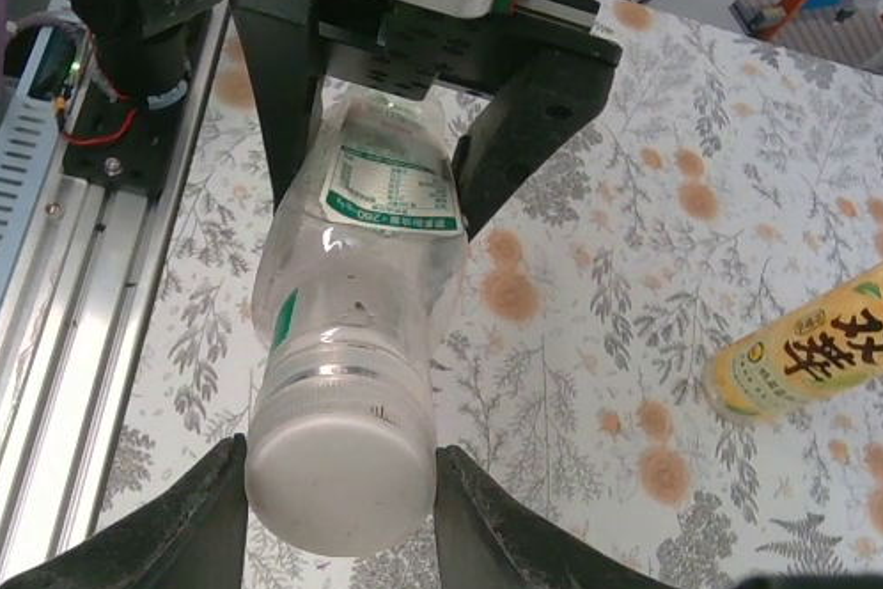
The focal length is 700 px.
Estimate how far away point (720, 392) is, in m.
0.521
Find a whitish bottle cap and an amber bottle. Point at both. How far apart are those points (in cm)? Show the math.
Whitish bottle cap: at (336, 479), depth ≈ 13.6 cm
Amber bottle: at (820, 355), depth ≈ 43.9 cm
Difference across the image ≈ 30.3 cm
Depth difference = 43.9 - 13.6 = 30.3 cm
Total distance = √(difference across the image² + depth difference²) = √(30.3² + 30.3²) = 42.9 cm
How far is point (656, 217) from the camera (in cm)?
59.5
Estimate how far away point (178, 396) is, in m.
0.451
